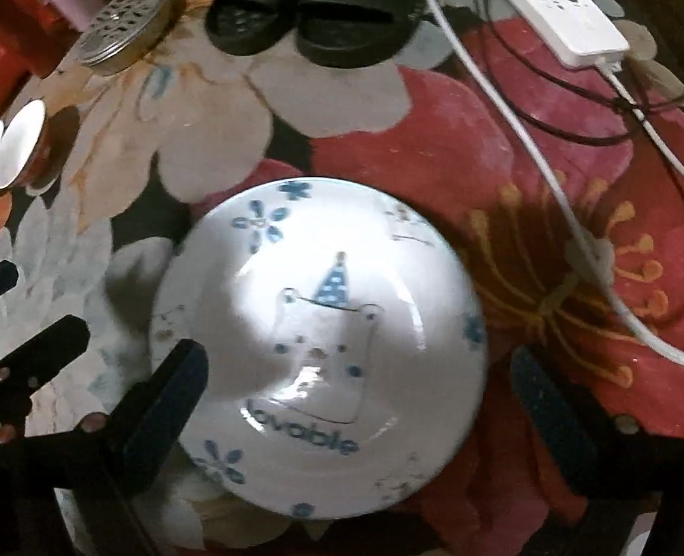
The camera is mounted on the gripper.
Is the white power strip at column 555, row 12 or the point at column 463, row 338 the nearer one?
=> the point at column 463, row 338
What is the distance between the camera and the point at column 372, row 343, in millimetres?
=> approximately 198 millimetres
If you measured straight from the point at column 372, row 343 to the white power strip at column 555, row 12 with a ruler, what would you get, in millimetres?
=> approximately 326 millimetres
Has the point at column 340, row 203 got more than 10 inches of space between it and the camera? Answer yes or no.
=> no
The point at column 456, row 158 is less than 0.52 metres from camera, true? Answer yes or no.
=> yes
